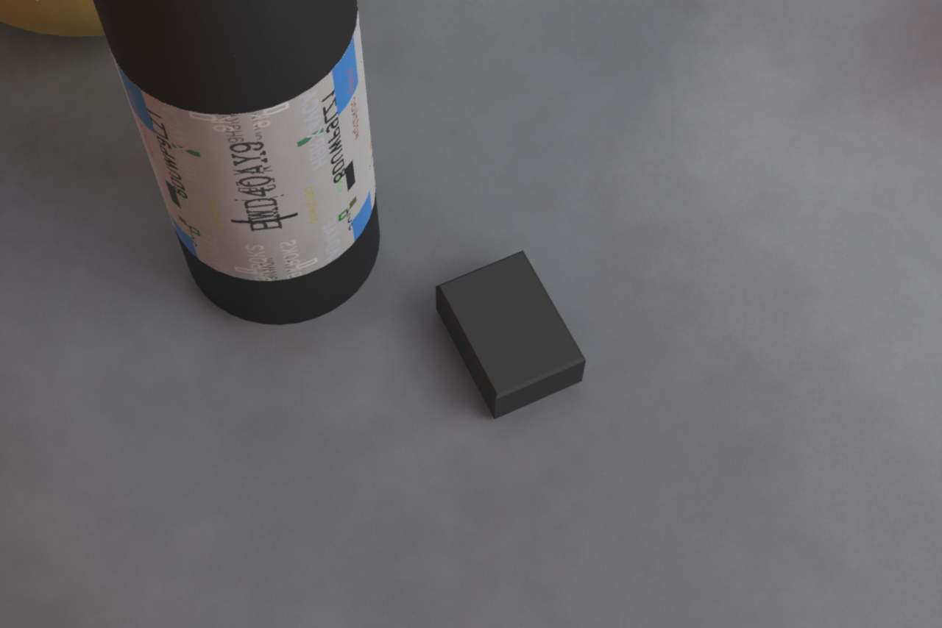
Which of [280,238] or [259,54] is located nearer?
[259,54]

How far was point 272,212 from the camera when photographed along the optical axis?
0.509 meters

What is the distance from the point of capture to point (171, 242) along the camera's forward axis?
23.97 inches

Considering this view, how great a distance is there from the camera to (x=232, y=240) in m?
0.528

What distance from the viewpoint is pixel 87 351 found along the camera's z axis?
583mm

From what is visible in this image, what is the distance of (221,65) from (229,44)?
11 millimetres

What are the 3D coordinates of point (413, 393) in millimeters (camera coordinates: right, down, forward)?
(-25, 34, 575)

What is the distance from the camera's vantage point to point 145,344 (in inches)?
23.02

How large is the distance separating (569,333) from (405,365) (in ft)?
0.240

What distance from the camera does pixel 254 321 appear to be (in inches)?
23.21

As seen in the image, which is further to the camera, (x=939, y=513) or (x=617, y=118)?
(x=617, y=118)

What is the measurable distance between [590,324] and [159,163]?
0.200m

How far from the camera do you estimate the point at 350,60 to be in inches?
18.64

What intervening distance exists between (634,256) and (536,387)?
0.088 meters

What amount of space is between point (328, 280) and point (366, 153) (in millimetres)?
64

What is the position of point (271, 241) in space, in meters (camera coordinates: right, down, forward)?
(-0.078, -0.028, 0.527)

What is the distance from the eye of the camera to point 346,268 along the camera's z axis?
0.574m

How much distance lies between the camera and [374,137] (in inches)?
25.06

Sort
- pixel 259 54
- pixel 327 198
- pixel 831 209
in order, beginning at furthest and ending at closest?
pixel 831 209
pixel 327 198
pixel 259 54

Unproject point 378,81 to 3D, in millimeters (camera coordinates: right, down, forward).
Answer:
(-45, -113, 652)

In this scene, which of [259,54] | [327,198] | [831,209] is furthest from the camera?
[831,209]

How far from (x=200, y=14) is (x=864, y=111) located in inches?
14.23

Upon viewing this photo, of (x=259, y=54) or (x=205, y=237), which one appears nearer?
(x=259, y=54)
